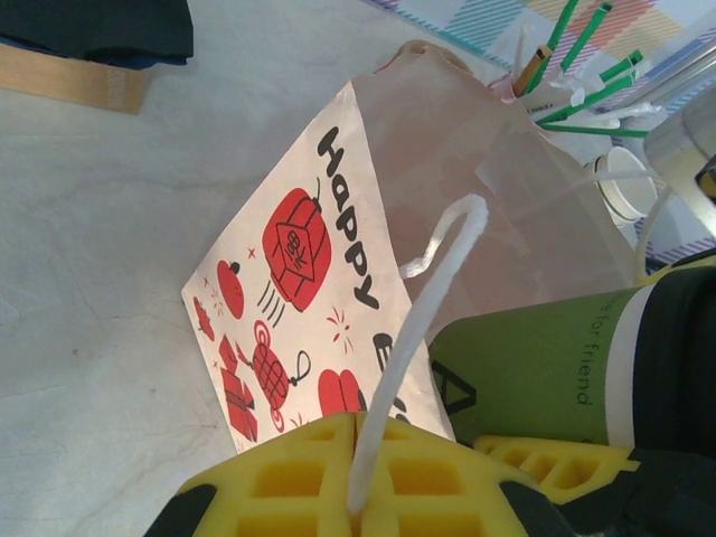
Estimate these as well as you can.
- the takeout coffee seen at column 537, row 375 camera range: 5 in
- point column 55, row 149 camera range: 14 in
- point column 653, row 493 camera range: 3 in
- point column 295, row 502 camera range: 2 in
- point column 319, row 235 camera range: 7 in
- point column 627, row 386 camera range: 4 in
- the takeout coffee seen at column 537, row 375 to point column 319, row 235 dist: 3 in
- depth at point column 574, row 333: 5 in
